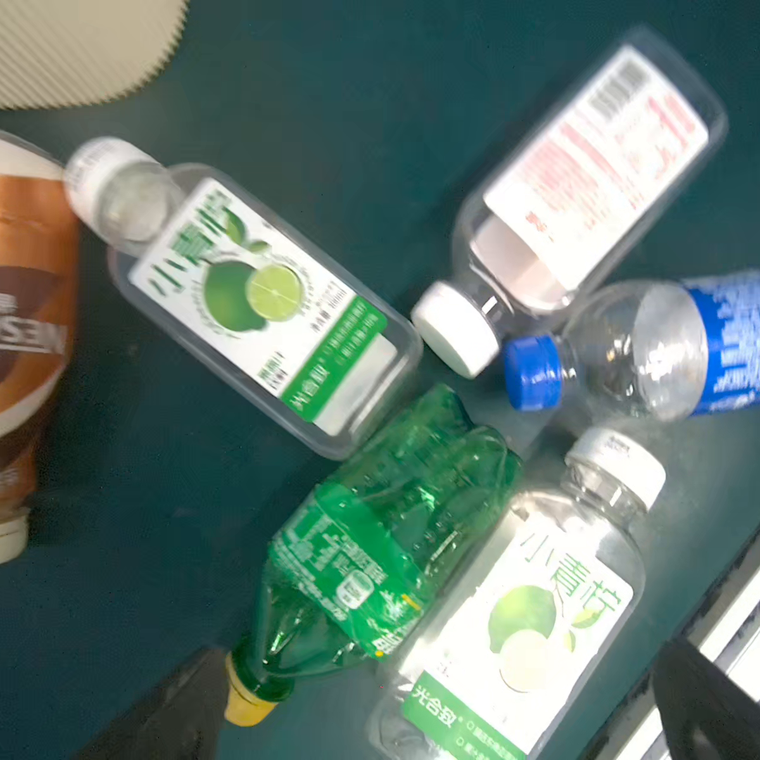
To get the blue-capped bottle seen at (665, 349) closer to the gripper, should someone slide it left or right in the camera image?
A) right B) left
Answer:
B) left
If the image were flipped top-to-bottom, would the green bottle seen at (370, 547) lie to the right or left of the blue-capped bottle seen at (665, 349)?
A) right B) left
Answer:
B) left
Taking image rows numbered from the bottom, is the row of the green bottle seen at (370, 547) minus the row of the blue-capped bottle seen at (665, 349) negative or positive?
A) positive B) negative
Answer:
B) negative
